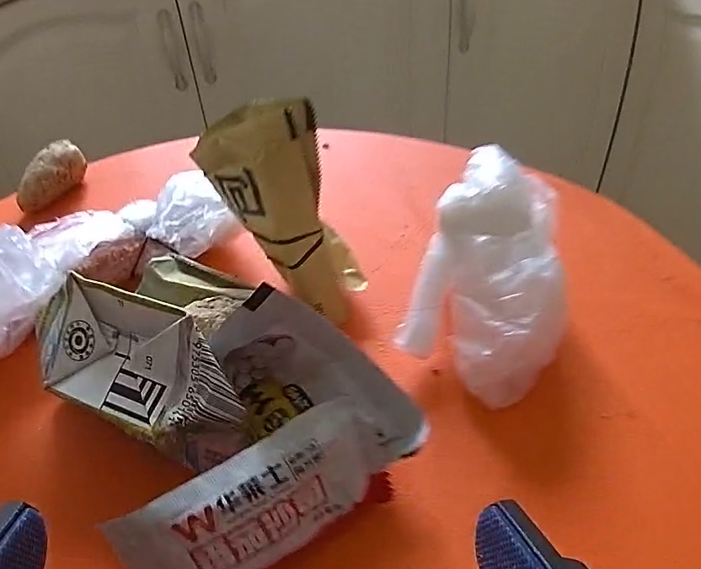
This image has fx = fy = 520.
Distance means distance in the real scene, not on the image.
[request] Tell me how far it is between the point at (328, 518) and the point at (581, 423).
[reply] 0.090 metres
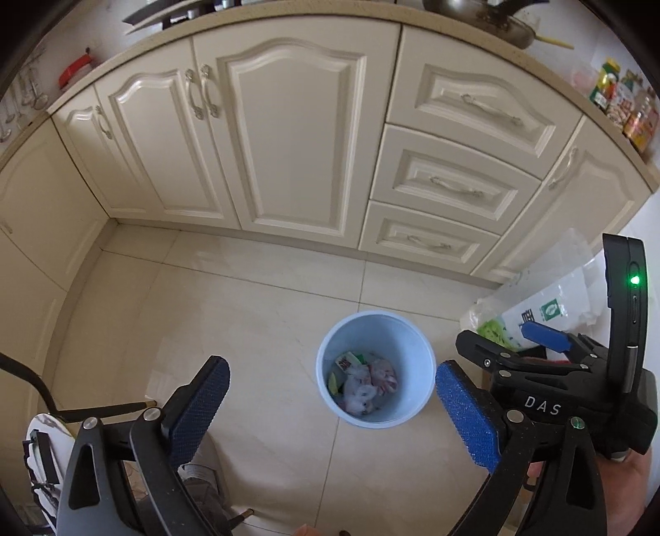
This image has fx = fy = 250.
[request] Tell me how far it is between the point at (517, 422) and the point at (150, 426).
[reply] 0.115 metres
